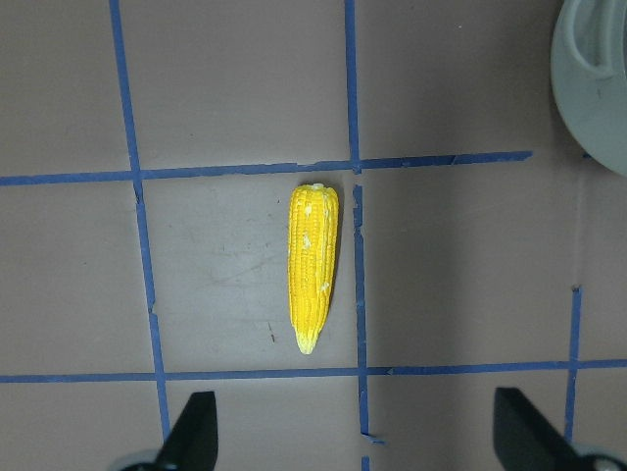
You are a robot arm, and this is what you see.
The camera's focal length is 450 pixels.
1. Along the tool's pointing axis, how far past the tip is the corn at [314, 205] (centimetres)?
29.0 cm
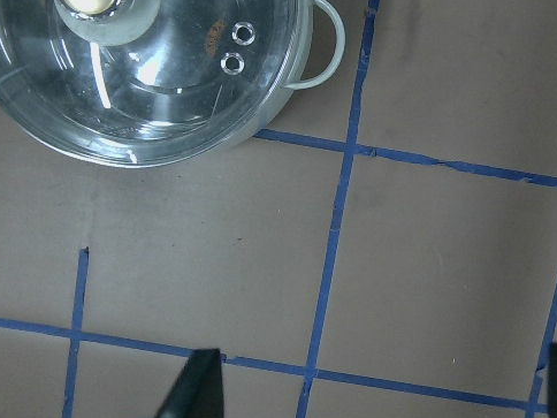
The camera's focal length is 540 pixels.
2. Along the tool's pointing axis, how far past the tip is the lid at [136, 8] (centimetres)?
19.1 cm
